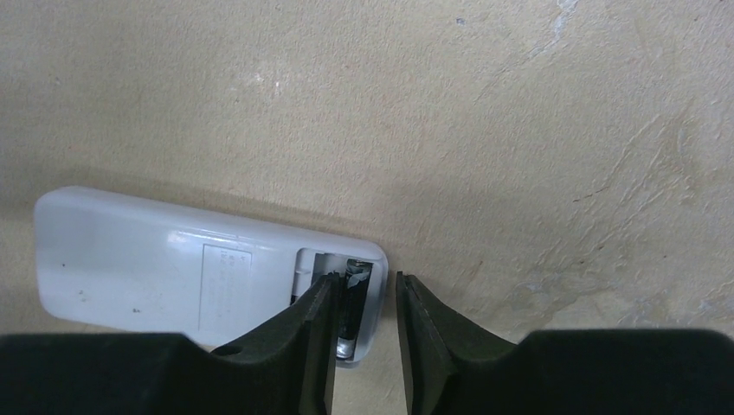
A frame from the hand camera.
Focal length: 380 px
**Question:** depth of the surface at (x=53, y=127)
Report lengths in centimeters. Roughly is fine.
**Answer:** Around 15 centimeters

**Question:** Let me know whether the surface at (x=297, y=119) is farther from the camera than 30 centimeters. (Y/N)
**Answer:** N

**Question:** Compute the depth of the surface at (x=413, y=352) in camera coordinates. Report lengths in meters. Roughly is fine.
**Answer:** Around 0.10 meters

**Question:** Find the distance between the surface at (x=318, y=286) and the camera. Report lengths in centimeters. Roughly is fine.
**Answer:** Around 13 centimeters

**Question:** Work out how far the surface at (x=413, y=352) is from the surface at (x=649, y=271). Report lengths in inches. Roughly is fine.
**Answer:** Around 4 inches

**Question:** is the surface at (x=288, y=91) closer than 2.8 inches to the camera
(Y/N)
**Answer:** N

